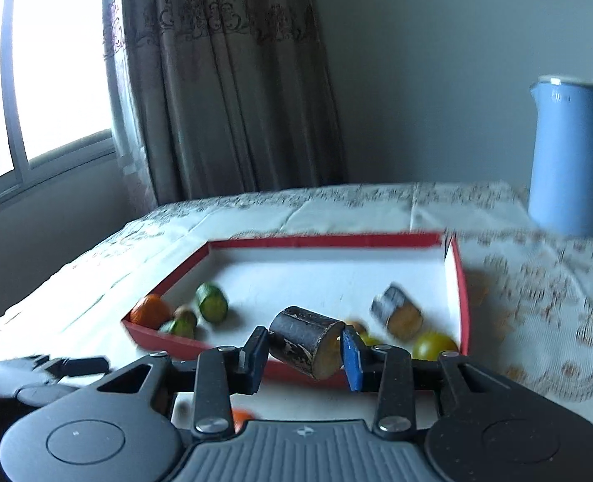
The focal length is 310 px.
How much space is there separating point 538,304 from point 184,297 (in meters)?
0.391

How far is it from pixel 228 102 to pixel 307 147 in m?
0.426

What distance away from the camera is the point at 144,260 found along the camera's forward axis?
1.651ft

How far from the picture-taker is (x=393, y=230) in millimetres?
433

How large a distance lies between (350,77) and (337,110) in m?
0.166

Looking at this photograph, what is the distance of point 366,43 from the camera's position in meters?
1.067

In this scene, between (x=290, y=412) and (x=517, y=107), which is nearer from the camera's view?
(x=290, y=412)

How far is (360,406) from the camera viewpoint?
189 millimetres

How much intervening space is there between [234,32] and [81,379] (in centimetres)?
107.6

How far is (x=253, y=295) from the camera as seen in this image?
339 millimetres

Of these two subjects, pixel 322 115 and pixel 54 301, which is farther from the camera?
pixel 322 115

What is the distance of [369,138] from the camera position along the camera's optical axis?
1244 mm

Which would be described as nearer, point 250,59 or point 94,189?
point 94,189

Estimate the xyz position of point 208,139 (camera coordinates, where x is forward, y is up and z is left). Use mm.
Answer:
(934, 326, 282)

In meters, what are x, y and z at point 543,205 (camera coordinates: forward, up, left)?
(0.358, 0.060, -0.369)

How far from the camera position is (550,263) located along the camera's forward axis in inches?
10.97

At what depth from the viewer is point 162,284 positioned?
34.0 centimetres

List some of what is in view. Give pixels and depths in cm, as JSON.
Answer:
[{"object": "red tray", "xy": [458, 282], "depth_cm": 24.7}]
